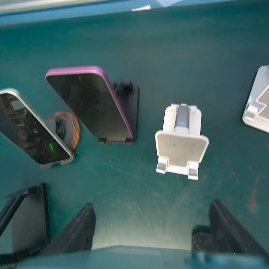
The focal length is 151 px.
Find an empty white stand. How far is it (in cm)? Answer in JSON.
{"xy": [181, 142], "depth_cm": 19.1}
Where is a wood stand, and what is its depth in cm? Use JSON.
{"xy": [75, 133], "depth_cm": 30.8}
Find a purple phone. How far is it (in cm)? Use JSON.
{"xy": [92, 104], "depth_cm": 19.6}
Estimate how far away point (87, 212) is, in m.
0.089
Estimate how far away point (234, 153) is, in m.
0.258
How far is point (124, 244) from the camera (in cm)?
25.2
